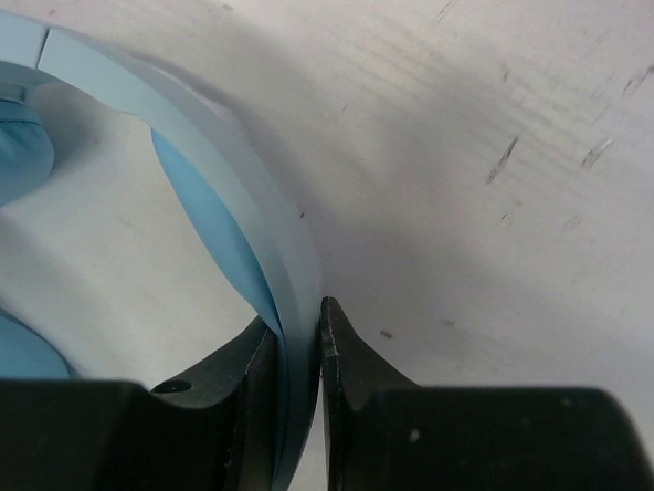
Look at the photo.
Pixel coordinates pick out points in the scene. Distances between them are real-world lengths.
**Question:** The spot at (459, 231) and the spot at (514, 283): distance?
**Answer:** about 24 mm

**Question:** Quick check: how far is the spot at (153, 65) from the spot at (461, 184)?
**Answer:** about 108 mm

**Question:** Estimate the distance between the camera and the spot at (494, 309).
**Answer:** about 141 mm

